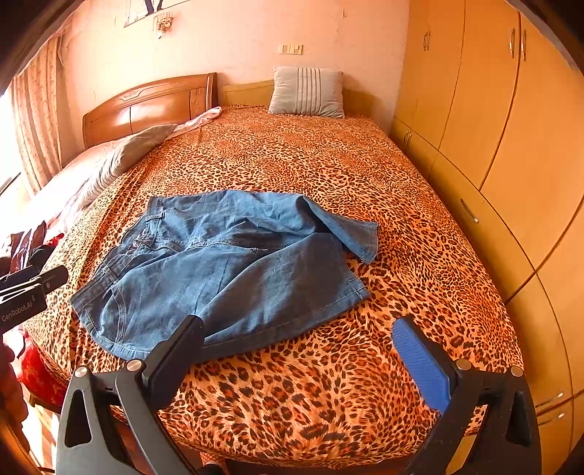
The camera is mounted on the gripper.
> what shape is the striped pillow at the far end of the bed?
It's roughly square.
> Let me know the depth of the bedspread located at (329, 380).
Somewhere near 0.247 meters.
> What distance separates the pants located at (226, 270) from the camera?
It's about 0.323 meters away.
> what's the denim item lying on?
the leopard-print bedspread
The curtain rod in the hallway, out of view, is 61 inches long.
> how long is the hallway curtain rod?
61 inches
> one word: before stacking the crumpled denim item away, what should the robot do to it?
Fold
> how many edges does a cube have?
A cube has 12 edges.
> How far does the camera sit from pixel (152, 301)?
That's 0.300 meters.
